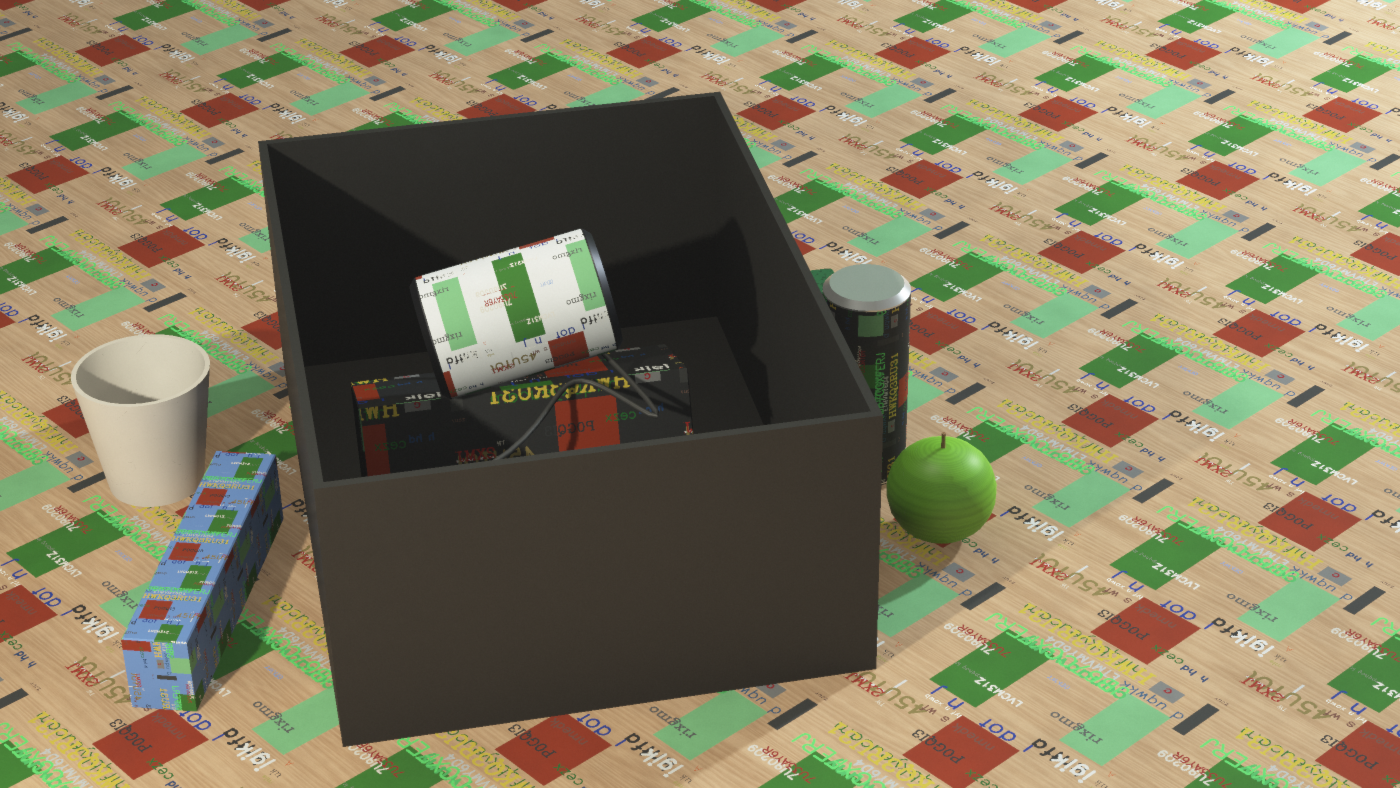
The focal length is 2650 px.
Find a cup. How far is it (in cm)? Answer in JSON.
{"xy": [148, 434], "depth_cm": 160.1}
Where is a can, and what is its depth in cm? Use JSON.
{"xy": [516, 313], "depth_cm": 151.5}
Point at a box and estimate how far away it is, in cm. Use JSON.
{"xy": [203, 582], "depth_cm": 149.0}
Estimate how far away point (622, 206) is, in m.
1.757
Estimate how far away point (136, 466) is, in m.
1.617
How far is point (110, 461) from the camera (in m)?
1.622
